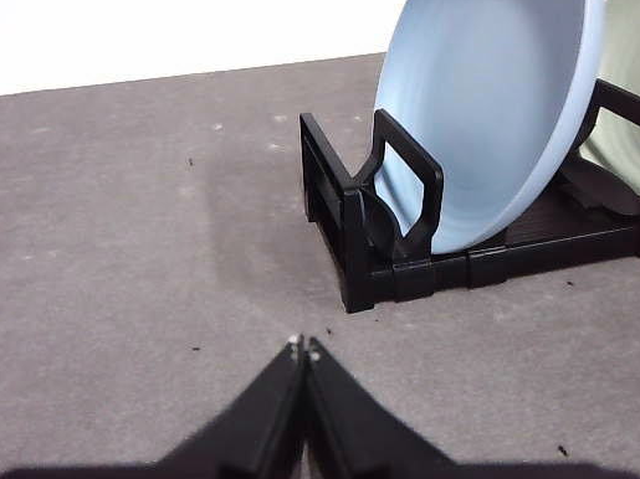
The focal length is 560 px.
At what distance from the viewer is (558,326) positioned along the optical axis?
305 millimetres

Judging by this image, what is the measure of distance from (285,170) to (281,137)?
73 millimetres

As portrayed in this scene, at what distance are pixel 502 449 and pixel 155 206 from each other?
30.7cm

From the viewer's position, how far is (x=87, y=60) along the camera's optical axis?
2.314 feet

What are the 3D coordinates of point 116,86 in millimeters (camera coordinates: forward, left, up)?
(707, 257, 193)

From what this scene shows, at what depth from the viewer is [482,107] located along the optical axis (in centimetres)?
33.8

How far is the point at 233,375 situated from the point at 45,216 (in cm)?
23.9

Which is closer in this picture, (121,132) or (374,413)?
(374,413)

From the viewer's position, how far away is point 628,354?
0.29 metres

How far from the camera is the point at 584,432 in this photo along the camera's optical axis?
0.25 m

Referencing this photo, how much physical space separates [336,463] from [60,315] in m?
0.29

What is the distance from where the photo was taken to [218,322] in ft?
1.05

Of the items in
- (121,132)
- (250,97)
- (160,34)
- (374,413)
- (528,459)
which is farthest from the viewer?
(160,34)

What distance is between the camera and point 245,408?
3.69 inches

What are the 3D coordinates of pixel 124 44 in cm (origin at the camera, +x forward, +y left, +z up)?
(70.5, 24.4, 24.5)

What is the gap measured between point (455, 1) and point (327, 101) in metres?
0.26

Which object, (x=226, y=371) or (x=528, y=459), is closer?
(x=528, y=459)

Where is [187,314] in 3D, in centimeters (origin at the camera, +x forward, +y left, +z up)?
(32.7, 7.8, -4.4)

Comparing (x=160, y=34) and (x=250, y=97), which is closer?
(x=250, y=97)

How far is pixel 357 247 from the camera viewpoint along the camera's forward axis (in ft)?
1.00

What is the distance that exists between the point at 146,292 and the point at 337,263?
0.394ft

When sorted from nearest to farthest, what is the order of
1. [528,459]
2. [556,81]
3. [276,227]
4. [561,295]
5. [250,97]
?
[528,459], [556,81], [561,295], [276,227], [250,97]

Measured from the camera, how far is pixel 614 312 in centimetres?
31.3
